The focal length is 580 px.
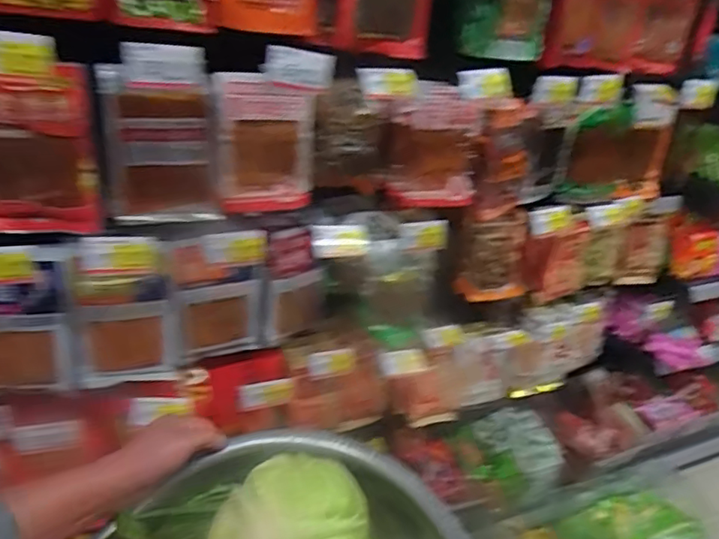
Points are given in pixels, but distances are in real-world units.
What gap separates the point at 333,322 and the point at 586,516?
3.425 ft

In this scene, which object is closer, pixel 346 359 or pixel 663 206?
pixel 346 359

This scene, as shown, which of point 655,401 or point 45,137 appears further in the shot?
point 655,401

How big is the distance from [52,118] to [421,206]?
75.3cm

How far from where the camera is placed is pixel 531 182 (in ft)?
4.541

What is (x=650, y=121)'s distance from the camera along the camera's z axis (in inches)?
58.71

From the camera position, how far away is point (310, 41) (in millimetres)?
1082

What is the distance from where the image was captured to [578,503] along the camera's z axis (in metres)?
1.827

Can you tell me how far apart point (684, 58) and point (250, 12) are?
1.146m

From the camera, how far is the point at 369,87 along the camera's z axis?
1.049 m

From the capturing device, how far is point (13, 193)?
3.113ft

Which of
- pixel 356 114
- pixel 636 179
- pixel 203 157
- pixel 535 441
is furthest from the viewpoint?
pixel 535 441

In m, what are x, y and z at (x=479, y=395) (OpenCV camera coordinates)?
(0.347, 0.367, 1.689)

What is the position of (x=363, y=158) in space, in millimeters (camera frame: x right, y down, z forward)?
(9, -242, 1263)

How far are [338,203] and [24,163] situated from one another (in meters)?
0.731

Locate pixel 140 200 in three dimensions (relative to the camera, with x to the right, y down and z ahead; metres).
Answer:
(-0.381, -0.121, 1.014)

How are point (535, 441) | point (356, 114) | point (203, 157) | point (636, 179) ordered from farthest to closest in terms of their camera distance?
point (535, 441) > point (636, 179) > point (356, 114) > point (203, 157)

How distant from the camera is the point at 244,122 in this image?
42.22 inches

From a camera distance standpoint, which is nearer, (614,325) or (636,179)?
(636,179)

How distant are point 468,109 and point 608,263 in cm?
74.7

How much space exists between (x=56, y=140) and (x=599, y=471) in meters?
1.722

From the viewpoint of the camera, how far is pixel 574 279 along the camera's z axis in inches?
60.58

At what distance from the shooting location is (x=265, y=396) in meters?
1.192
